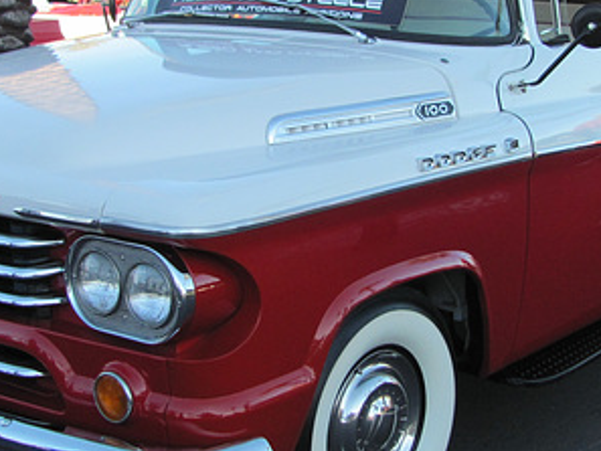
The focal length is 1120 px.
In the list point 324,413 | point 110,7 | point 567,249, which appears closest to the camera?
point 324,413

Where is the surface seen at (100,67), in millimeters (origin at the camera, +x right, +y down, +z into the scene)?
(-635, -501, 3543)

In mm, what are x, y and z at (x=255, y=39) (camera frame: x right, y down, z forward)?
(-151, -632, 3782)

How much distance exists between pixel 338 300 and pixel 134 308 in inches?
22.0

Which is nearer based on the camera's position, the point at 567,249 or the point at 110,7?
the point at 567,249

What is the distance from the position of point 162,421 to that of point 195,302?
30 centimetres

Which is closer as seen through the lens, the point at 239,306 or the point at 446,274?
the point at 239,306

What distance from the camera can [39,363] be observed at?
111 inches

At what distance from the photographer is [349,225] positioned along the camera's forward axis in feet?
9.64

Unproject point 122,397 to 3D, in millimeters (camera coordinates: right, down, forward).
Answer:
(-425, 410, 2687)

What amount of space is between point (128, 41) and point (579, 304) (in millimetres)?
1855

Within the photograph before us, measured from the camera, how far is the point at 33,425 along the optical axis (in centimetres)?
279

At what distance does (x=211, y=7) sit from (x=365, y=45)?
0.69 meters

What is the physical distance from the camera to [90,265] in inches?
107

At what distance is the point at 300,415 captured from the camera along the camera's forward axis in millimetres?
2870

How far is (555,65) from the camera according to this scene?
379 cm

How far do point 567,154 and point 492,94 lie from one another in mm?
364

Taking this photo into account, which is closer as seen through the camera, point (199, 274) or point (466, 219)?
point (199, 274)

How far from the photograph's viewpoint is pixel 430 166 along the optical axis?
3.19m

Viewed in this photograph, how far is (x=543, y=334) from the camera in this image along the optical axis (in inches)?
152

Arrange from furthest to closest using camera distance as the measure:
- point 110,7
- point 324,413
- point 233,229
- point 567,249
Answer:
point 110,7 → point 567,249 → point 324,413 → point 233,229

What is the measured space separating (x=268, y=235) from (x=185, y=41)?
4.36 ft

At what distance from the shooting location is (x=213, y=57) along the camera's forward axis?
355 cm
